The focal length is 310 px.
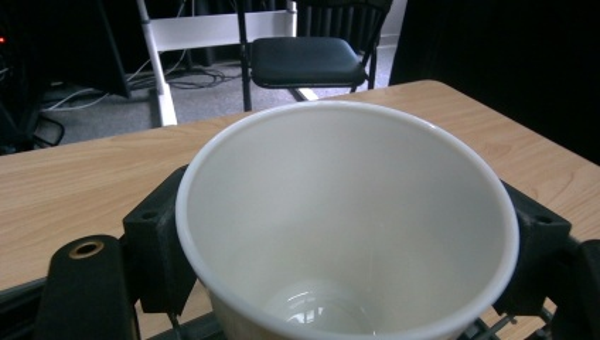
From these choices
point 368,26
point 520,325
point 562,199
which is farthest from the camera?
point 368,26

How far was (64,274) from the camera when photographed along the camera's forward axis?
0.057 meters

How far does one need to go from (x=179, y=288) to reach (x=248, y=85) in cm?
99.3

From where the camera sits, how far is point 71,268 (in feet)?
0.192

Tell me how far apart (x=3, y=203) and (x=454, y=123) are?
483 mm

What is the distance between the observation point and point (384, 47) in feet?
7.897

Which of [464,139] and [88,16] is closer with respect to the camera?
[464,139]

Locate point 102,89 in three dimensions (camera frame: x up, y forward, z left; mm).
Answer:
(381, 1446, 937)

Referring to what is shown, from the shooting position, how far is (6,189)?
10.96 inches

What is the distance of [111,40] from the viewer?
4.109 feet

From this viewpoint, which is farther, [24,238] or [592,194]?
[592,194]

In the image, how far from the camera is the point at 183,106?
159.2 centimetres

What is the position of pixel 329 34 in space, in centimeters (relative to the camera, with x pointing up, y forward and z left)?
(90.9, 205.5, -19.3)

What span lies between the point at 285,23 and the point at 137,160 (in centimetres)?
157.7

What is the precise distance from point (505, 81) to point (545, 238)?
125.7cm

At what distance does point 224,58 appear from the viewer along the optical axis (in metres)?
2.020

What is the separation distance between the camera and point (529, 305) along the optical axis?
0.236ft
